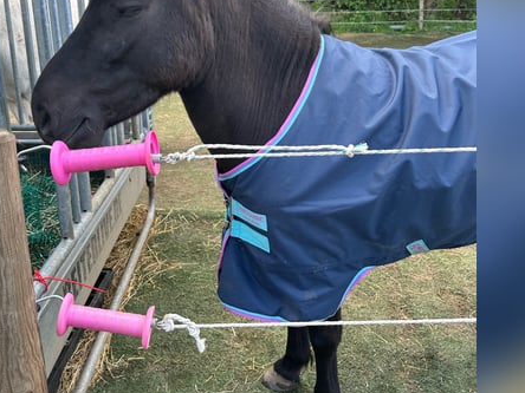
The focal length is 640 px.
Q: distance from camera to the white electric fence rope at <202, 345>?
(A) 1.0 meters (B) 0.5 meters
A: A
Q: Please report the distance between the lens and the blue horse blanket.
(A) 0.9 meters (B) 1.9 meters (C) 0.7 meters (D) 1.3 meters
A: D
